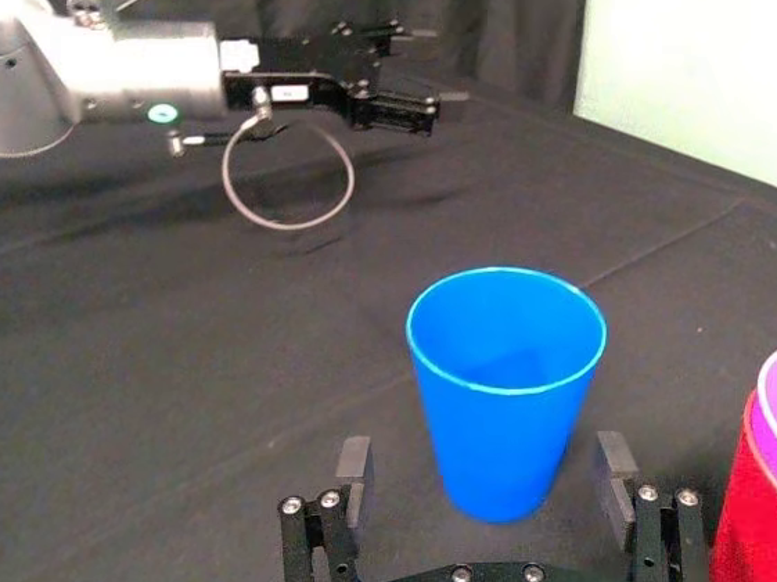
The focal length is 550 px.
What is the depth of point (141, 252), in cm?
36.9
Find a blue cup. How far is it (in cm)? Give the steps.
Position in the image: (506, 338)
Endpoints: (446, 489), (529, 270)
Size in pixels = sqrt((529 - 446)^2 + (489 - 270)^2) = 234 px
Actual size: about 8.9 cm
Depth = focal length * actual size / size in pixels = 550 * 8.9 / 234 = 20.9 cm
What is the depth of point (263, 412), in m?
0.254
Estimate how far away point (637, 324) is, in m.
0.303
